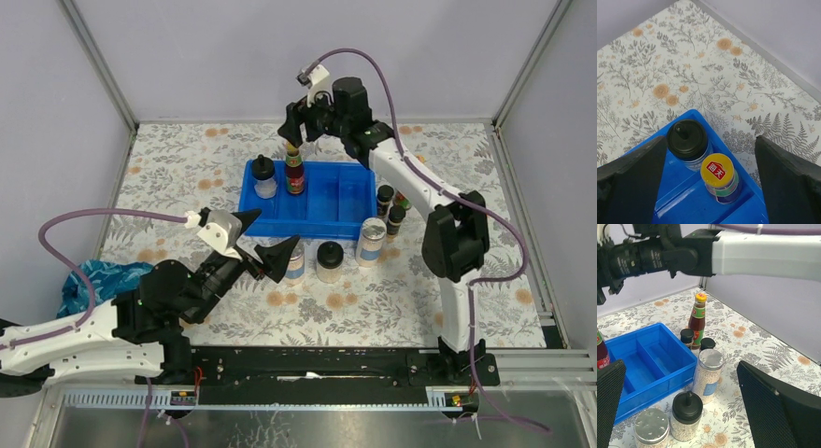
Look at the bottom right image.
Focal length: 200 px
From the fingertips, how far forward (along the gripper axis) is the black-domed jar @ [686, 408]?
66 mm
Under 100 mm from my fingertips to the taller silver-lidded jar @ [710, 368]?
no
